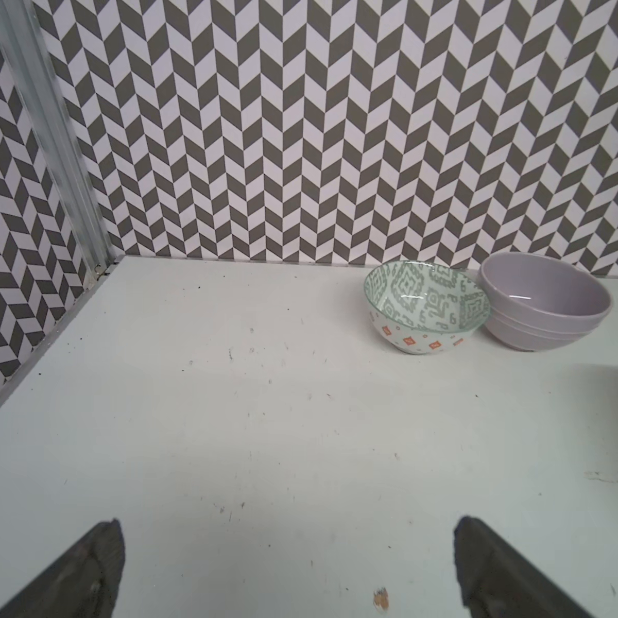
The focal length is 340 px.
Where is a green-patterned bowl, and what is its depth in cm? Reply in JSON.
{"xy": [423, 308], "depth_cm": 39.7}
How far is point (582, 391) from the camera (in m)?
0.33
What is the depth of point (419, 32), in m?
0.36
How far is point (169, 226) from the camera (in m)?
0.51
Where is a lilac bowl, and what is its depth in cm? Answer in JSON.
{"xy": [544, 299], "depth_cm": 39.8}
